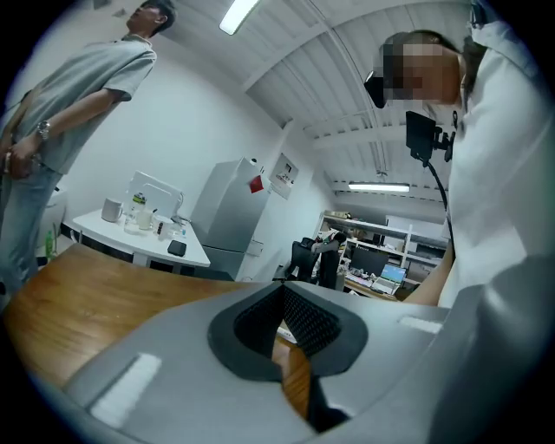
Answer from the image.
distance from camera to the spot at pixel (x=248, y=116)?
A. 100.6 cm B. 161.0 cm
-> B
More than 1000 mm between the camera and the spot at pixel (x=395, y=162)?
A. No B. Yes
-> B
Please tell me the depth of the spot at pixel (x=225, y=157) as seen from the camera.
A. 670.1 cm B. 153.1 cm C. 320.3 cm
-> B
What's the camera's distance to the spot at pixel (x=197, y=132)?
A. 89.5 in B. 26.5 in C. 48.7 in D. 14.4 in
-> C
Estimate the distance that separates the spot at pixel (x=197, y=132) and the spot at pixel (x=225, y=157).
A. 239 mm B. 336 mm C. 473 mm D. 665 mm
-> C
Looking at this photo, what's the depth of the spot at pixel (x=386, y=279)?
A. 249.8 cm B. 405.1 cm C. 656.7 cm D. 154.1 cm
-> D
